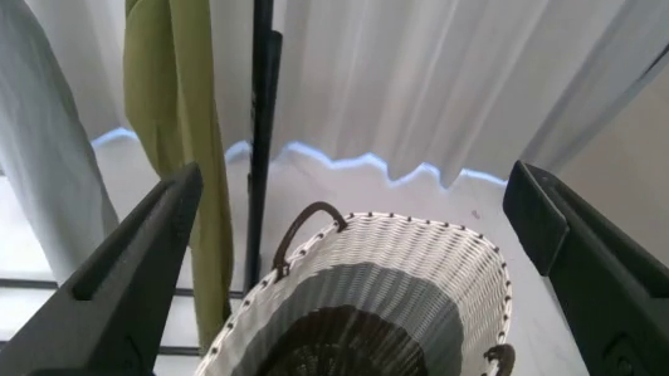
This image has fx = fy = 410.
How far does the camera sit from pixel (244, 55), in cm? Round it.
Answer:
106 centimeters
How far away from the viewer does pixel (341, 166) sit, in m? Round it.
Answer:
1.39 meters
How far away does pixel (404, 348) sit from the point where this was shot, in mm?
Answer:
874 millimeters
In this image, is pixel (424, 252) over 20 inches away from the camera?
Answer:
Yes
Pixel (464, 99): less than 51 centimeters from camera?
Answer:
No
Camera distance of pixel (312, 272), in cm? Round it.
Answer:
71 centimeters
